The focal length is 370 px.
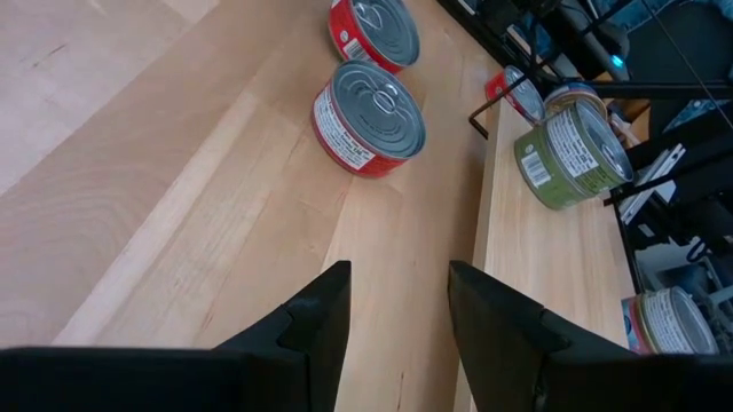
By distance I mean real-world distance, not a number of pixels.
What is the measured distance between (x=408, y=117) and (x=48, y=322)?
243 millimetres

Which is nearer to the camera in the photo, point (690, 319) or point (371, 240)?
point (371, 240)

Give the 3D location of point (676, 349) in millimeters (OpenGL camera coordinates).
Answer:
(308, -140, -368)

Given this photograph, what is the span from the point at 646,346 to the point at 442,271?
27.5 centimetres

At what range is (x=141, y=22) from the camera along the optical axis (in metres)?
0.22

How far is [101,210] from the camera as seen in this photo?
16.9 cm

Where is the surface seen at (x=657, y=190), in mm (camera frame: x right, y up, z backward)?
(532, 37, -676)

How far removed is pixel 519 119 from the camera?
1.310 ft

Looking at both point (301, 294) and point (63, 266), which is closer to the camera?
point (301, 294)

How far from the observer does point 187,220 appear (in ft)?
0.62

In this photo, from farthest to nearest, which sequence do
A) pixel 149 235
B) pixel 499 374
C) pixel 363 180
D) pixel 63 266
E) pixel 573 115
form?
pixel 573 115 > pixel 363 180 > pixel 149 235 > pixel 63 266 > pixel 499 374

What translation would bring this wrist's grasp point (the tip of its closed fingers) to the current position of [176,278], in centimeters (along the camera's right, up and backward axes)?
(-10.2, -1.4, -6.6)

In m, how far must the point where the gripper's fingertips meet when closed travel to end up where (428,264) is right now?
0.18

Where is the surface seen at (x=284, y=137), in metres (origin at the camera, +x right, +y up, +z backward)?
(-0.058, 0.049, -0.251)

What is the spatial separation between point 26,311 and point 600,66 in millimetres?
953

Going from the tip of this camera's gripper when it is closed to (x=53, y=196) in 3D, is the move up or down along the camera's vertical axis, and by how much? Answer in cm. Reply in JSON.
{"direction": "up", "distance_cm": 2.5}

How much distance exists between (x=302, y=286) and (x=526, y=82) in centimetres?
41.7

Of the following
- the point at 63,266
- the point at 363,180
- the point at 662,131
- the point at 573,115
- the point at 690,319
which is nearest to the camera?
the point at 63,266

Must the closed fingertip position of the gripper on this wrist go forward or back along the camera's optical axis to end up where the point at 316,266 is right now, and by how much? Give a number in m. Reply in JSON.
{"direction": "forward", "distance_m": 0.115}

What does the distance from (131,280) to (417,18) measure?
429 mm

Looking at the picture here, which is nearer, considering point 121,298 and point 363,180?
point 121,298

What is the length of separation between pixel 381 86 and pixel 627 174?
0.23 metres

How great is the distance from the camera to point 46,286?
146mm

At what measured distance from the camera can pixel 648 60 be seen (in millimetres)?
920

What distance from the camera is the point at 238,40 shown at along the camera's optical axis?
0.26 m

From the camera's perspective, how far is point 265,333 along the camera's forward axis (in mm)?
60

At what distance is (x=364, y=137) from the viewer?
0.829 feet
